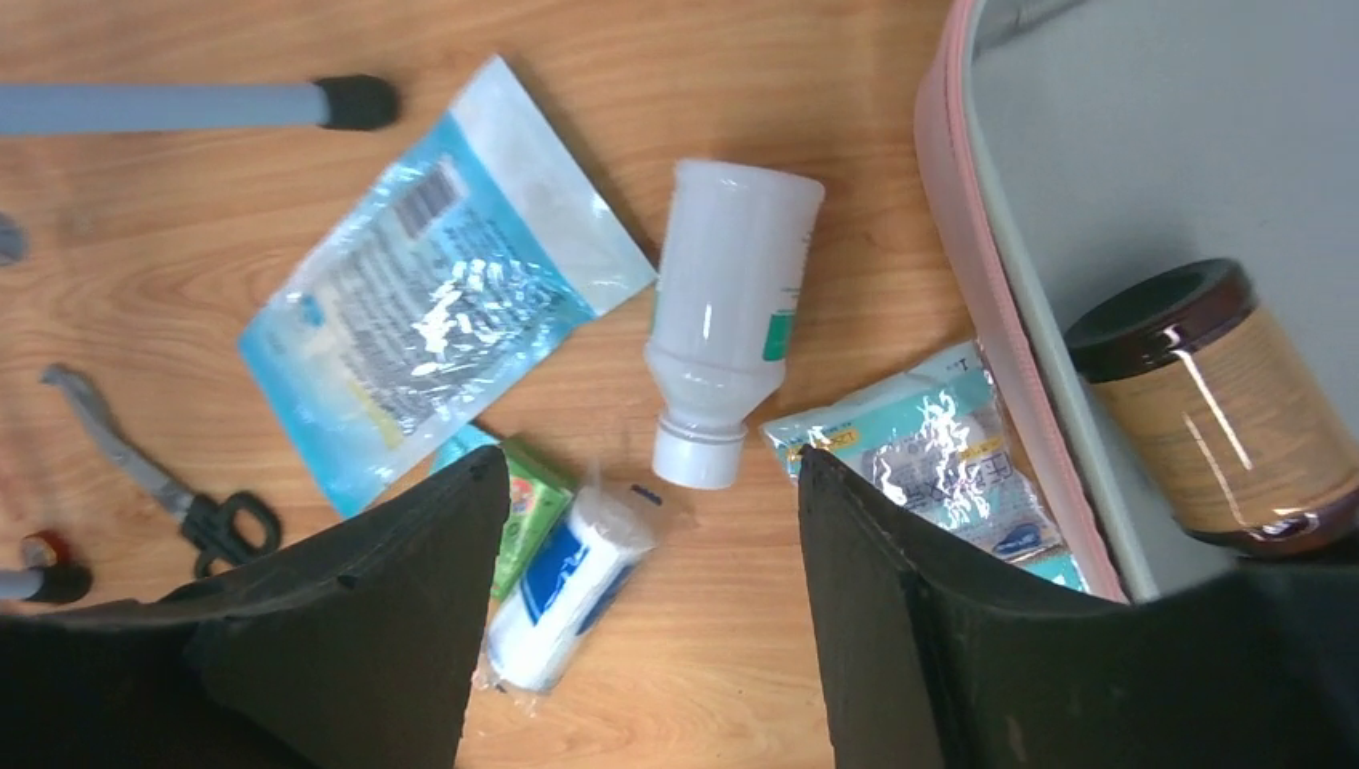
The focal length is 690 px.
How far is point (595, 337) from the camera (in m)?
0.257
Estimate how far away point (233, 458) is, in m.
0.314
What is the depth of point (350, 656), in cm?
7.9
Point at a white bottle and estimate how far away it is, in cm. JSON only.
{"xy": [742, 209], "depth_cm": 19.2}
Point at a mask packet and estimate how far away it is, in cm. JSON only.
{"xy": [478, 257], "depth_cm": 24.5}
